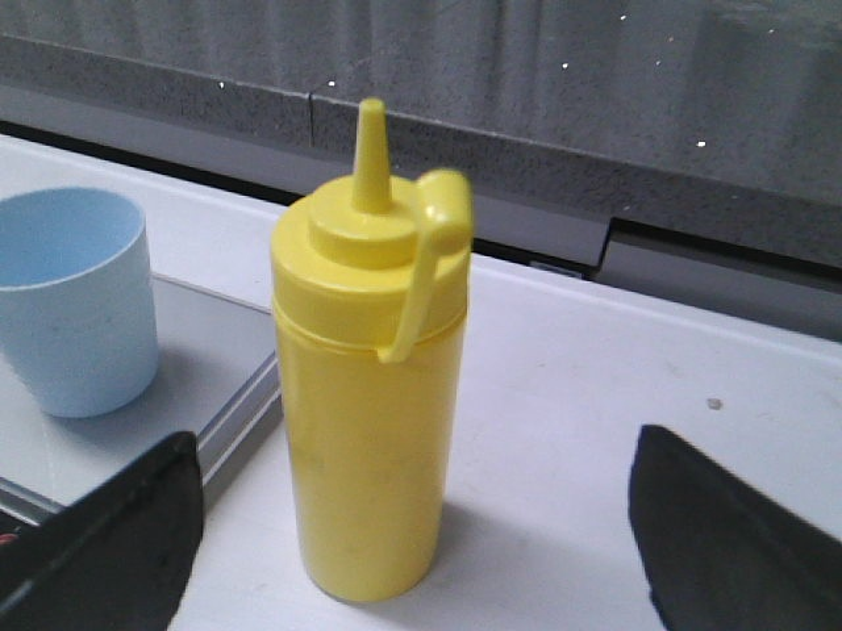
> If the image were mirrored left-to-right, which side would the cup be on relative to the bottle seen at (370, 250), right or left?
right
> If a tool sweeps the bottle seen at (370, 250) rightward in the camera image, does the bottle seen at (370, 250) get closer to the cup?
no
